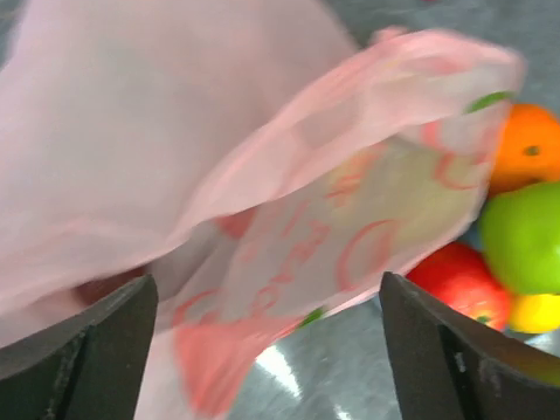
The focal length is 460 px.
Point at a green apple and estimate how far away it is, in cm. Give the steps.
Position in the image: (551, 234)
Edges: (548, 182), (554, 292)
Size in pixels = √((554 − 548)² + (292 − 182)²) = 110 px
True size ≈ 6.8 cm
Depth = focal length × true size / size in pixels = 460 × 6.8 / 110 = 28.4 cm
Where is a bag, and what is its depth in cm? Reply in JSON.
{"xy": [181, 117], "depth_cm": 26.6}
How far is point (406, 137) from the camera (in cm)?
31.6
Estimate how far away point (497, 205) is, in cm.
30.0
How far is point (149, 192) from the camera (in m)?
0.24
